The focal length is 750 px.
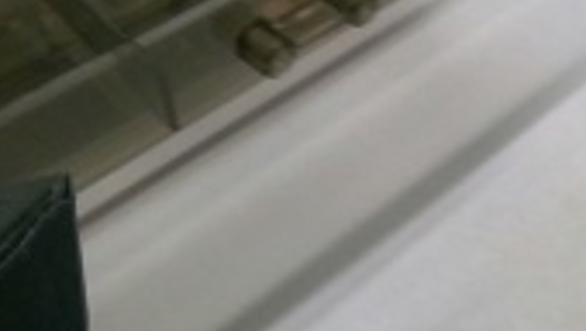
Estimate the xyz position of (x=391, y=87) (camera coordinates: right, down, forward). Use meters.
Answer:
(0.036, -0.028, 0.269)

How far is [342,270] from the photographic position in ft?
0.71

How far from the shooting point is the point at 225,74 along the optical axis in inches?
6.71

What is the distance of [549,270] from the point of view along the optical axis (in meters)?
0.21

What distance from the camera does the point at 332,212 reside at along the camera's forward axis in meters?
0.23

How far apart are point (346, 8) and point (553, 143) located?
105 mm

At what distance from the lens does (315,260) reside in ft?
0.73

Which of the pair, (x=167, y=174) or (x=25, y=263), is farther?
(x=167, y=174)

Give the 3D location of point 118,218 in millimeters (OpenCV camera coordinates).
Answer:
(-55, 17, 242)

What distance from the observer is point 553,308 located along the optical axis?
0.657 feet

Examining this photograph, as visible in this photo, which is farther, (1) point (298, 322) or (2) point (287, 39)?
(1) point (298, 322)

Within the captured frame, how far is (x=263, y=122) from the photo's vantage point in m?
0.27

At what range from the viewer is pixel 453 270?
0.21 m

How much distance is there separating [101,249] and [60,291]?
0.15m

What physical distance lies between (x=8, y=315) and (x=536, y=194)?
18.3 cm

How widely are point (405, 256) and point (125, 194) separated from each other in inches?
3.71

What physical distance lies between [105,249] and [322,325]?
0.243ft

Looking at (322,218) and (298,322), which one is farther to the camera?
(322,218)

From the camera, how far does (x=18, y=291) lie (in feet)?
0.26

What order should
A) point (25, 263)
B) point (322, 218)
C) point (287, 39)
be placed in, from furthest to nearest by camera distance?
point (322, 218) → point (287, 39) → point (25, 263)

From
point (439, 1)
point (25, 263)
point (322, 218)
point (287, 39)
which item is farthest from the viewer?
point (439, 1)

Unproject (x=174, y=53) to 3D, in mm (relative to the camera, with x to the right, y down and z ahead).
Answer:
(-24, -23, 157)

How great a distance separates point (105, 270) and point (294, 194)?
62mm
